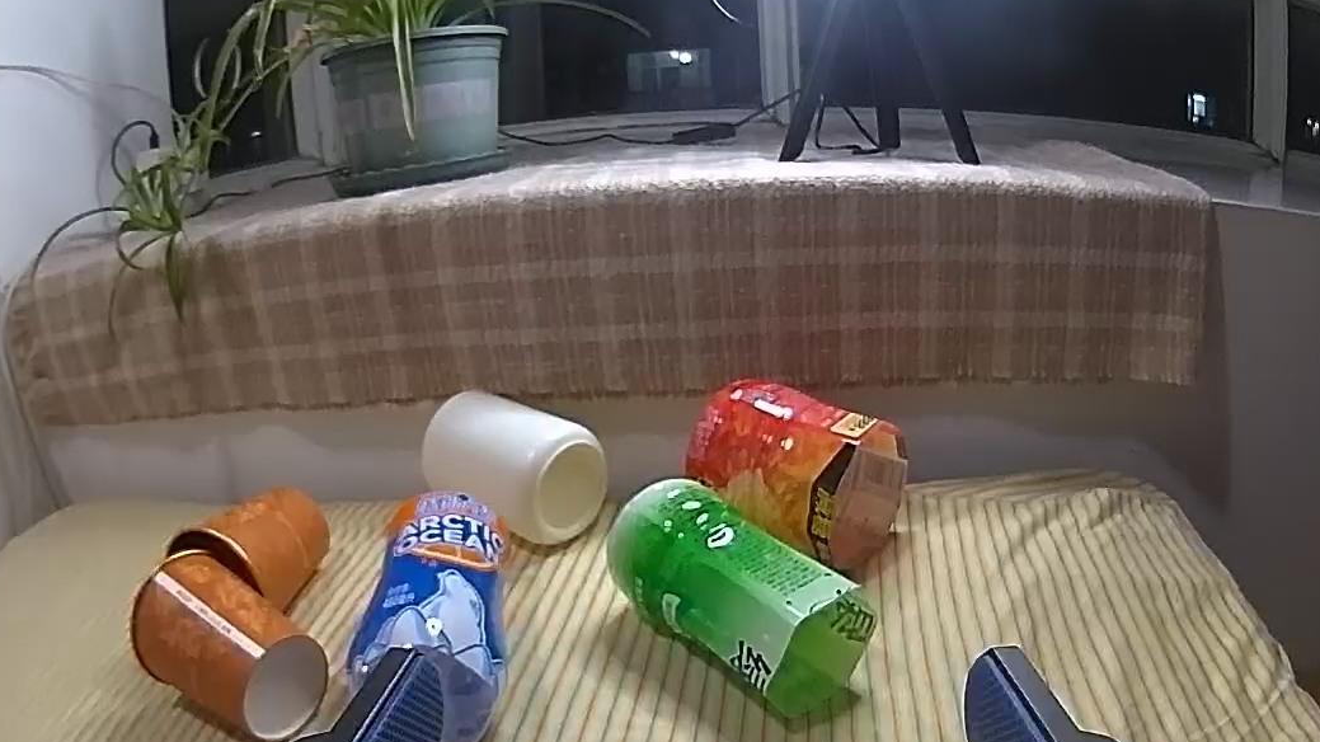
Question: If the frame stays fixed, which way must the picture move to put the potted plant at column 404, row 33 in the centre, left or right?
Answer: right

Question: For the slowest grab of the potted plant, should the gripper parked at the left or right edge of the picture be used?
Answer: right

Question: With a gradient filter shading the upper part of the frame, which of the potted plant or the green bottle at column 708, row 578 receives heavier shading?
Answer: the potted plant

